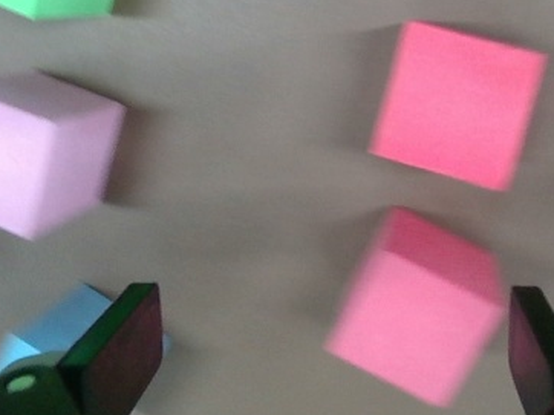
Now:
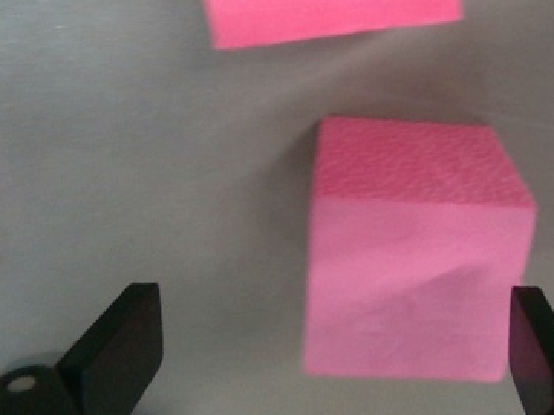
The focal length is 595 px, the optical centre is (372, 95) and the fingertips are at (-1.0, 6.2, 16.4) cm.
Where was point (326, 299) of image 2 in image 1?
[363, 312]
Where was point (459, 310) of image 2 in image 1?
[439, 350]
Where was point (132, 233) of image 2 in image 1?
[244, 225]
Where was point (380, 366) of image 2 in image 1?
[379, 367]
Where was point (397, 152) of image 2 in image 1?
[434, 245]
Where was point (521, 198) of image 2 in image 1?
[498, 301]
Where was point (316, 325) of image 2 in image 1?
[350, 325]
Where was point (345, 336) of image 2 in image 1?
[364, 339]
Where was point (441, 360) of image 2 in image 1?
[418, 377]
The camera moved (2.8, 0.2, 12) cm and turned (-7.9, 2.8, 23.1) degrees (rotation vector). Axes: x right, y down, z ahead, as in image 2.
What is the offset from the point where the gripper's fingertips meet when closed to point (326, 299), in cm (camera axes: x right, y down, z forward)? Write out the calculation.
Same point in image 1: (363, 312)
Lens distortion: small
Corrected for the turn = (363, 312) rotated by (7.9, -2.8, -23.1) degrees = (402, 217)
Shift in y = 217 - 299 = -82 px
Pixels from centre = 217 - 95 = 122 px
Depth = (focal length * move down - pixels from centre * move ahead) / shift = (595 * 0.2 - 122 * 12) / (-82) = (119 - 1464) / (-82) = -1345 / (-82) = 16.4 cm
Right of the camera = (x - centre x) * depth / focal length = (326 - 372) * 16.4 / 595 = -1.3 cm
Down from the camera = (y - centre y) * depth / focal length = (299 - 95) * 16.4 / 595 = 5.6 cm
From the fingertips = (right, down, depth) - fingertips = (-1.3, 5.6, 16.4) - (-1.0, 6.2, 16.4) = (-0.3, -0.6, 0.0) cm
Between the fingers? yes
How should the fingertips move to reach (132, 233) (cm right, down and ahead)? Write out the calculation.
Same point in image 1: (244, 225)
Lens distortion: small
Corrected for the turn = (244, 225) rotated by (7.9, -2.8, -23.1) degrees = (262, 189)
Shift in x = 262 - 132 = 130 px
Pixels from centre = 262 - 372 = -110 px
Depth = (focal length * move right - pixels from centre * move ahead) / shift = (595 * 2.8 - (-110) * 12) / 130 = (1666 - (-1320)) / 130 = 2986 / 130 = 23.0 cm
Right of the camera = (x - centre x) * depth / focal length = (132 - 372) * 23.0 / 595 = -9.3 cm
Down from the camera = (y - centre y) * depth / focal length = (233 - 95) * 23.0 / 595 = 5.3 cm
From the fingertips = (right, down, depth) - fingertips = (-9.3, 5.3, 23.0) - (-1.0, 6.2, 16.4) = (-8.3, -0.9, 6.6) cm
Between the fingers? no
